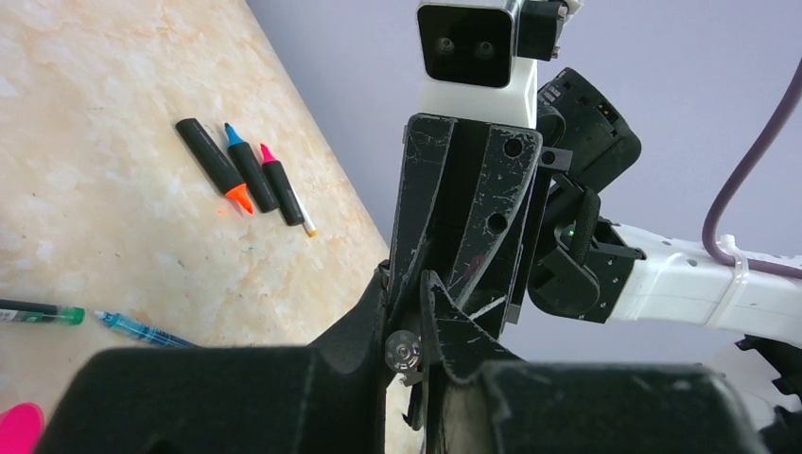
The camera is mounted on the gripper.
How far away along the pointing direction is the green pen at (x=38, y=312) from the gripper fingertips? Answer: 1.5 cm
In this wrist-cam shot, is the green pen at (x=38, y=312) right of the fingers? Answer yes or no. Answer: no
